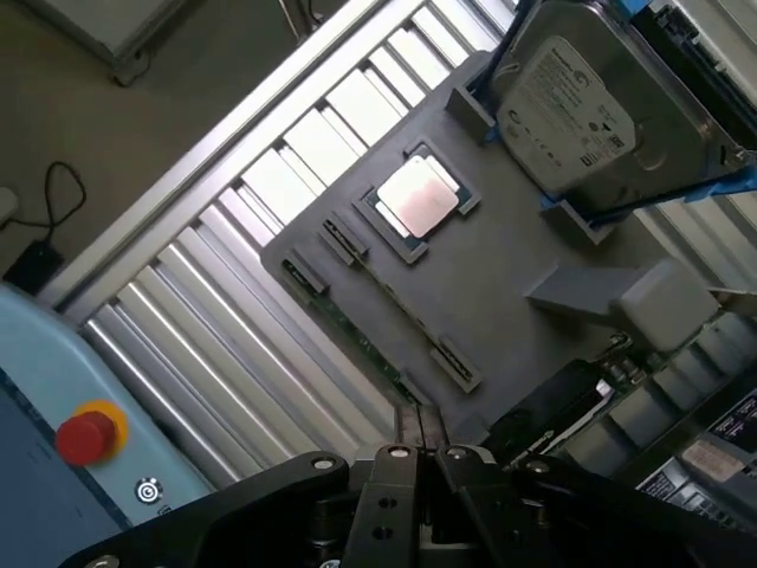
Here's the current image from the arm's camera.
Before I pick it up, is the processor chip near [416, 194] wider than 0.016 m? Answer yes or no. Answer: yes
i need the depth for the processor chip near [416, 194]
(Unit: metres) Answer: about 0.298 m
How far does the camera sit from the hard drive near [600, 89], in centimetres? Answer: about 19.1 cm
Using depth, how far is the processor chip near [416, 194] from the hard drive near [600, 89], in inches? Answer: about 5.0 in
